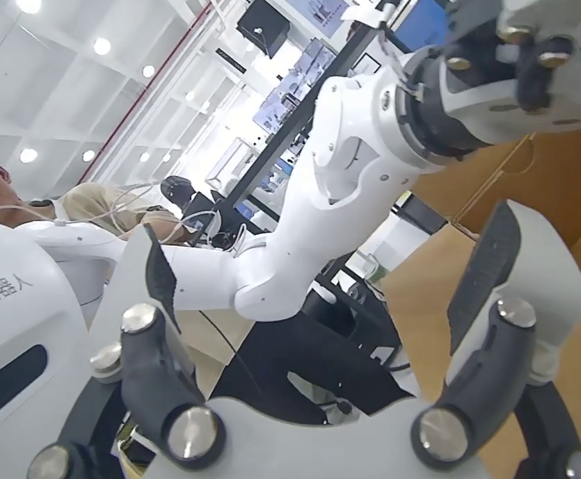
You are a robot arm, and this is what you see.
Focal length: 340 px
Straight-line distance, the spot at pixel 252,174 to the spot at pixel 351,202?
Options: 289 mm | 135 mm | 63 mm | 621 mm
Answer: 621 mm
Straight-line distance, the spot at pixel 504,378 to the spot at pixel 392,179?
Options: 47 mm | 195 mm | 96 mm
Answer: 195 mm
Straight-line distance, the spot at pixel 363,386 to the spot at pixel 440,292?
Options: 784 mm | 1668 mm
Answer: 784 mm
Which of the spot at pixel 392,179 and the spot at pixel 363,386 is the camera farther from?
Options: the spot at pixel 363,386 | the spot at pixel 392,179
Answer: the spot at pixel 363,386
